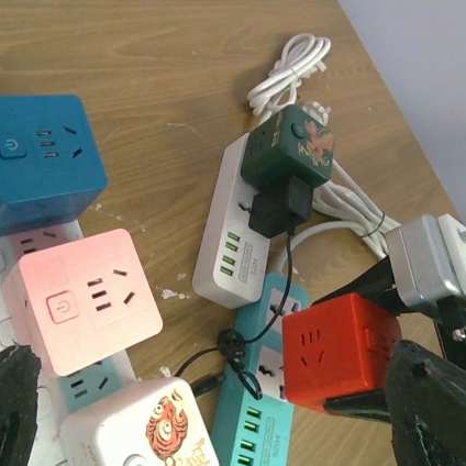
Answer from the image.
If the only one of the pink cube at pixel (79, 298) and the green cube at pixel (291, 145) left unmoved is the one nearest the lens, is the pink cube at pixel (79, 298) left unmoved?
yes
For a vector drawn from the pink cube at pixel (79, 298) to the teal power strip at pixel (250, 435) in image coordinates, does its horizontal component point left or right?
right
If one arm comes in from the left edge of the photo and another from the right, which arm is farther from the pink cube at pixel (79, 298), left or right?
right
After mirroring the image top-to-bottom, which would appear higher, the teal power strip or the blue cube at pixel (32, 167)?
the teal power strip
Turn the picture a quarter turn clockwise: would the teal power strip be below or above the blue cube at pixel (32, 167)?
below
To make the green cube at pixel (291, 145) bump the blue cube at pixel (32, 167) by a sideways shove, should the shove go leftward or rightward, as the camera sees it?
leftward
